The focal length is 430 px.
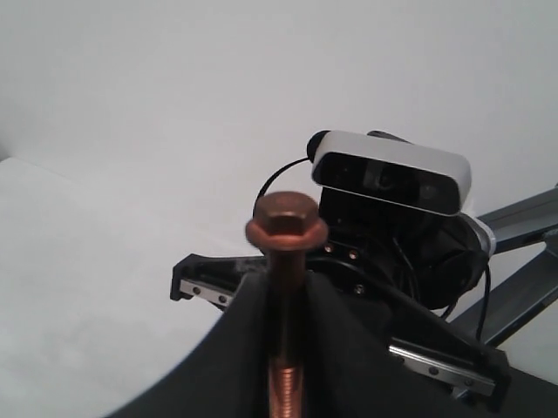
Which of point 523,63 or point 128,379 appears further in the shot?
point 523,63

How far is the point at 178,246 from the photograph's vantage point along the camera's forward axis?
73.4 cm

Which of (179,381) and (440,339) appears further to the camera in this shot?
(440,339)

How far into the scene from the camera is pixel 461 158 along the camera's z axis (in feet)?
0.652

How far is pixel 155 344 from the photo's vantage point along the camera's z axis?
54.6cm

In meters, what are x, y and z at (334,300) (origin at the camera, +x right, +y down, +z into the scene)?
(0.012, 0.025, 0.098)

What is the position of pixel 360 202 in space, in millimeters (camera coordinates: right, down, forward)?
(43, 6, 227)

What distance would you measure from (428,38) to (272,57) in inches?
8.90

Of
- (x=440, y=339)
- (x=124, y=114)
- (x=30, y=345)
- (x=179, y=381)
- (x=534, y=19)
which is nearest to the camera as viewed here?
(x=179, y=381)

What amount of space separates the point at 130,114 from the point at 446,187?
2.068 ft

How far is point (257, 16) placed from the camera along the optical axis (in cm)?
63.4

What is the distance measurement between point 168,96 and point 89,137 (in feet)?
0.541

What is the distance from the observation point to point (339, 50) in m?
0.639

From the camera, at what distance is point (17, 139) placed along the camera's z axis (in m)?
0.760

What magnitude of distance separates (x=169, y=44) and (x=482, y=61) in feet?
1.517

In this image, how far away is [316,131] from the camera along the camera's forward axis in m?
0.693

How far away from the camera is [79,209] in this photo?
0.719m

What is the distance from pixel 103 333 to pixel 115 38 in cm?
43.4

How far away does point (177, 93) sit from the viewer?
2.277ft

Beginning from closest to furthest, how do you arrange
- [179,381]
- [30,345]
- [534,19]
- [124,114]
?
[179,381], [30,345], [534,19], [124,114]

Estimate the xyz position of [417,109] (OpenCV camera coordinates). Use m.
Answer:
(0.210, -0.124, 0.659)

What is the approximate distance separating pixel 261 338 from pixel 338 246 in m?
0.138

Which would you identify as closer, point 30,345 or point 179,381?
point 179,381
